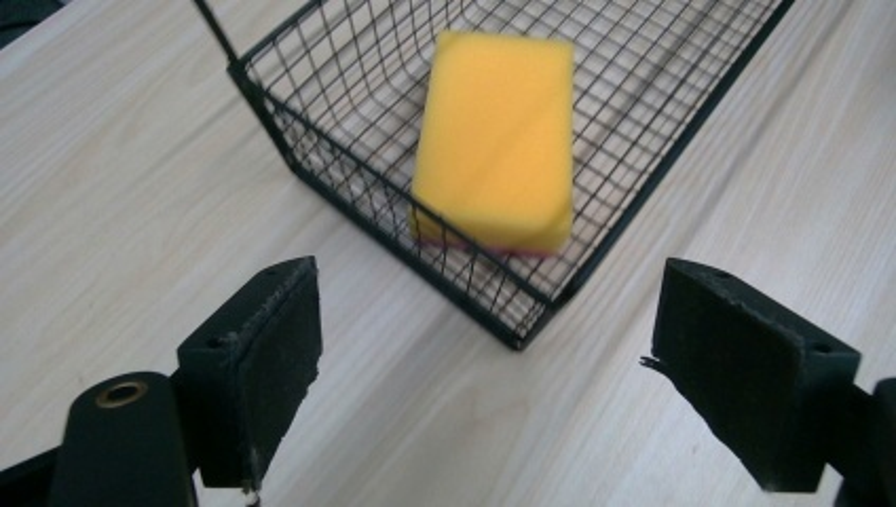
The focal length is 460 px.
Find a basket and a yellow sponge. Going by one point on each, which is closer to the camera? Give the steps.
Basket: at (330, 79), depth: about 26.1 cm
Yellow sponge: at (493, 176), depth: about 20.0 cm
Comparison: 20.0 < 26.1
Answer: yellow sponge
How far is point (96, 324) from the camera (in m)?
0.212
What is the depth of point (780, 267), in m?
0.218
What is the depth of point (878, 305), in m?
0.210
